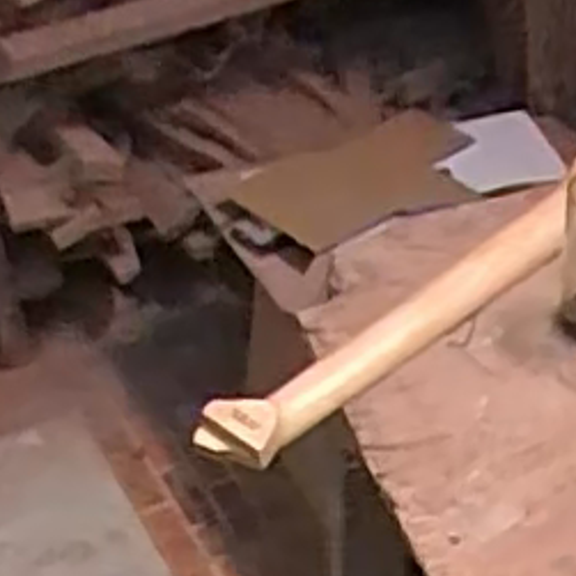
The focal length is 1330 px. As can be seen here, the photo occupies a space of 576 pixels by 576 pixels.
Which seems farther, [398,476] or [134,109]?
[134,109]

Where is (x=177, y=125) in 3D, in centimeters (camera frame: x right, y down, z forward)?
(-16.3, -23.9, 200.3)

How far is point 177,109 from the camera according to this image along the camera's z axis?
2.075 m

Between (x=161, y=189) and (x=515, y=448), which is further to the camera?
(x=161, y=189)

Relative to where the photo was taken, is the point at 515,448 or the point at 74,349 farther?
the point at 74,349

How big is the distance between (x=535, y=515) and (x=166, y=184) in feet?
3.852

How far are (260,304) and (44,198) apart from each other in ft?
1.292

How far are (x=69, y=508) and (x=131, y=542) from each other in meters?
0.112

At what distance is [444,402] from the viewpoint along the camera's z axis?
0.988 meters

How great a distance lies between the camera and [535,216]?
1107 mm

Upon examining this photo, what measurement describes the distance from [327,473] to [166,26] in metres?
0.672

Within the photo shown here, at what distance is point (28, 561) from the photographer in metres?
1.860

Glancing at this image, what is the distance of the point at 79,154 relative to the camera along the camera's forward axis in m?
1.932

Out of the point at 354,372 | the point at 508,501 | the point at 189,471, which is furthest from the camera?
the point at 189,471

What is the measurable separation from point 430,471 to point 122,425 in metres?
1.180

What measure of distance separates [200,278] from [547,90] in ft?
2.078

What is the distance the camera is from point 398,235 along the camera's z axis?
117.5 centimetres

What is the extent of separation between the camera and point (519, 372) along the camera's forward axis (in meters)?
1.023

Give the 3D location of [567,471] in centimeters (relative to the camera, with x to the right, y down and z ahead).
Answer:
(19.6, 12.8, 92.4)

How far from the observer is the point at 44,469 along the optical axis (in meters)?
1.938

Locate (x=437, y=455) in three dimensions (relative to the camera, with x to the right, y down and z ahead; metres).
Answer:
(0.106, 0.119, 0.937)

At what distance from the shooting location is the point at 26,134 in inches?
76.82

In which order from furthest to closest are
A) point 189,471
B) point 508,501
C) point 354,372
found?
point 189,471, point 354,372, point 508,501
